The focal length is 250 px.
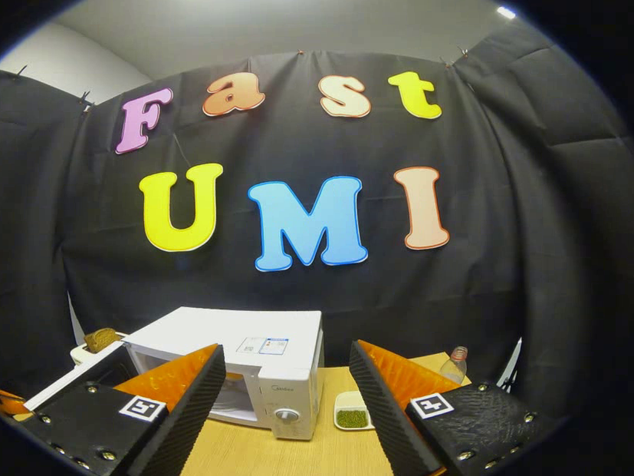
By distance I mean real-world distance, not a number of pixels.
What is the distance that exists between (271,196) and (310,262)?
0.796ft

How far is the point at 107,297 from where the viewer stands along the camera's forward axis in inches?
25.28

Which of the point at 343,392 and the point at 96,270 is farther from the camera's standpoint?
the point at 96,270

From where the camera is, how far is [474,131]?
2.117 ft

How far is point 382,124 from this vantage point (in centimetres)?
68.7

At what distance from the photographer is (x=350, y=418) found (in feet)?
1.25

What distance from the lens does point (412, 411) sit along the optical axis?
0.06m

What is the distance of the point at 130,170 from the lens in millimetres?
658

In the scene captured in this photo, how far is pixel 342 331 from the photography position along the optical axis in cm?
69.5

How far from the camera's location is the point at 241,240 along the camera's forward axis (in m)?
0.69

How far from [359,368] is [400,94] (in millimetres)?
900

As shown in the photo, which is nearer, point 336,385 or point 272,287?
point 336,385

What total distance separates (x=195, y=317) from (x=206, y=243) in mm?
280

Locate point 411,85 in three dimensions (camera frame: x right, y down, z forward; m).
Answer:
(0.365, -0.622, 0.683)

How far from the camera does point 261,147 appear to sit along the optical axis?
0.69 m

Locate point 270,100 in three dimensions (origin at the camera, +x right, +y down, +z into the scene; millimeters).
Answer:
(-138, -516, 685)

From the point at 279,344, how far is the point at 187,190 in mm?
597

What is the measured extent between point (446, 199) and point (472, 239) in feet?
0.53

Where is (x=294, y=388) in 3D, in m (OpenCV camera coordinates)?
(-0.025, 0.242, 0.286)

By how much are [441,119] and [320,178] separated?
19.91 inches

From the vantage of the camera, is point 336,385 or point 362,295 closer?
point 336,385
